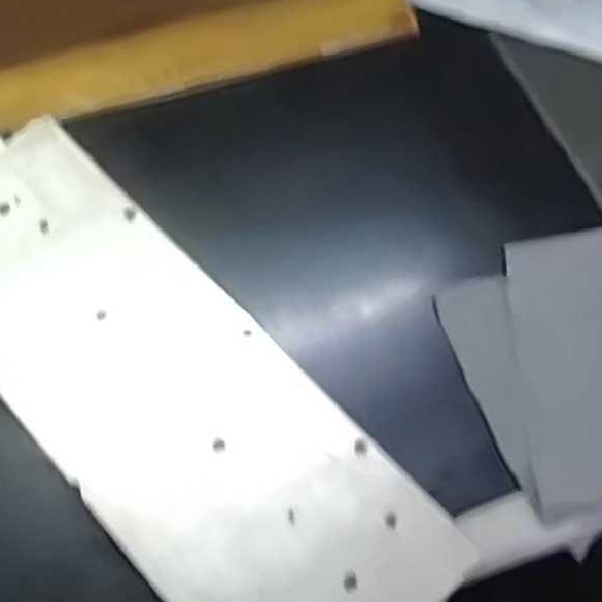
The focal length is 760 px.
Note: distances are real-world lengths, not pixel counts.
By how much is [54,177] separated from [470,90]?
0.303m

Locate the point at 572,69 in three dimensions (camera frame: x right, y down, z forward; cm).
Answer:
(20.1, -17.3, 55.4)

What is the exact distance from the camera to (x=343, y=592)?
379 millimetres

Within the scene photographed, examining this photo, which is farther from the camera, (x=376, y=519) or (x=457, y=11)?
(x=457, y=11)

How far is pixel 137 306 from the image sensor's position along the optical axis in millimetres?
432

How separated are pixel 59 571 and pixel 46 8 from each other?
1.376 feet

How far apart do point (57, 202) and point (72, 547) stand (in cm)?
19.6

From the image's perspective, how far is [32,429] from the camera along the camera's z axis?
39.9 cm

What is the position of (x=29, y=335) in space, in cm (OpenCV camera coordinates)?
(-15.0, 1.8, 42.0)

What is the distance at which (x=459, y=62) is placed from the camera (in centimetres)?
55.6

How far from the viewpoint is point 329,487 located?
397mm

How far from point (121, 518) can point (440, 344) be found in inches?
8.20

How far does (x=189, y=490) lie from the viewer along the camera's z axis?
0.394 meters

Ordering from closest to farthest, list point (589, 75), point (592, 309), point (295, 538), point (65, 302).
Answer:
point (295, 538)
point (65, 302)
point (592, 309)
point (589, 75)

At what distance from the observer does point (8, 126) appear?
499 millimetres

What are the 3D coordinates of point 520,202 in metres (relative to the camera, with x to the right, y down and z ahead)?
(0.155, -0.071, 0.539)

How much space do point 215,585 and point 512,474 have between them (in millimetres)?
174

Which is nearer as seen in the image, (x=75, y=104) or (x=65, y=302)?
(x=65, y=302)

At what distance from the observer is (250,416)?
16.17 inches

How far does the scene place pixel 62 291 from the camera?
1.423 ft

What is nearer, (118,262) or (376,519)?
(376,519)

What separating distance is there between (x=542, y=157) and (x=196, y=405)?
0.304 m

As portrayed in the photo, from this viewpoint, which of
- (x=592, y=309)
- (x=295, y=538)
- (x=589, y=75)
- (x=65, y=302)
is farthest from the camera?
(x=589, y=75)
